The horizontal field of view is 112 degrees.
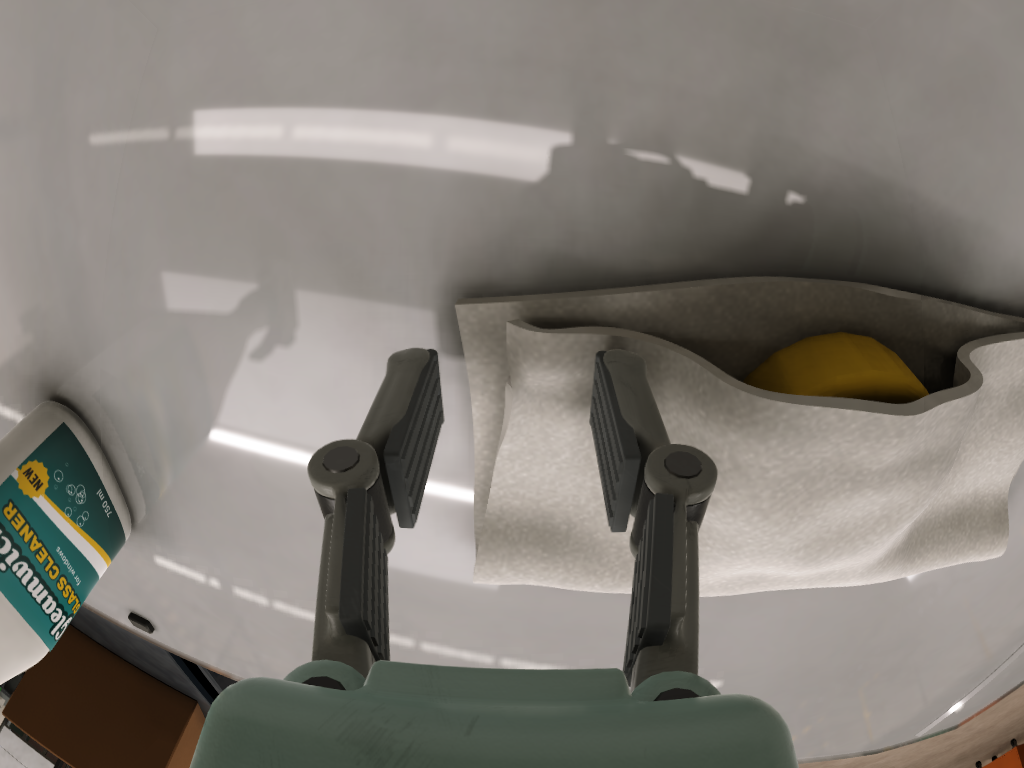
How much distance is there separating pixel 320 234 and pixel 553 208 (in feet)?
0.23

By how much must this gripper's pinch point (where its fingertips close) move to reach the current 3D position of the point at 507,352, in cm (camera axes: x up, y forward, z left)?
(1.7, 1.1, 0.2)

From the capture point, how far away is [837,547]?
137mm

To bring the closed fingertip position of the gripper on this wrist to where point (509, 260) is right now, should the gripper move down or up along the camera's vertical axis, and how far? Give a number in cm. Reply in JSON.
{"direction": "up", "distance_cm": 4.3}

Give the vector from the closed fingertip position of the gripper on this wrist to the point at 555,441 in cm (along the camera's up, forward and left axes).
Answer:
(-1.0, 2.6, -1.3)

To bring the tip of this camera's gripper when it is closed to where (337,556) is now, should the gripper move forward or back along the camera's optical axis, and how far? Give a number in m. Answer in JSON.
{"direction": "back", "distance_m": 0.054}

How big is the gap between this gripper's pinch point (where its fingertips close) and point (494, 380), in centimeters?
2.7

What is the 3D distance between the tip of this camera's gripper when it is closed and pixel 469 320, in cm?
3.3

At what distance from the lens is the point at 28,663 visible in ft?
0.52

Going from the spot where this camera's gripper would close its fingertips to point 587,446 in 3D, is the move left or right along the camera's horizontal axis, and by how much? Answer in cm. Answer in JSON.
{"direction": "right", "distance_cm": 2.3}

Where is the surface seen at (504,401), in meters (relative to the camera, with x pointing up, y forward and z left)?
(-0.005, 0.165, 0.002)

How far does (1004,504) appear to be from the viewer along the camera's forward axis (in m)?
0.15

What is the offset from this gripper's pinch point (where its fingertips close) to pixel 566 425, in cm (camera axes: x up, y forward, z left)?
(-0.4, 2.1, -1.6)

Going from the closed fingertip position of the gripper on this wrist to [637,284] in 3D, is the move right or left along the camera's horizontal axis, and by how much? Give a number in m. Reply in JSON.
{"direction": "right", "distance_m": 0.035}

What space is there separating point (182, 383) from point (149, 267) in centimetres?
5.1

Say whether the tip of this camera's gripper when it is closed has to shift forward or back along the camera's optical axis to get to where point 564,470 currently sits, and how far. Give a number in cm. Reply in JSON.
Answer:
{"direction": "forward", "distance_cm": 3.4}

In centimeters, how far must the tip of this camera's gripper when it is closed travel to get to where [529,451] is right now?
3.4

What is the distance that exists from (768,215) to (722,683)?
27.0cm

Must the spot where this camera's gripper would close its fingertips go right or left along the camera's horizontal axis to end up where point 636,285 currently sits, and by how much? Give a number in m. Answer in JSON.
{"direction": "right", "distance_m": 0.034}

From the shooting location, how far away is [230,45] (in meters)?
0.12
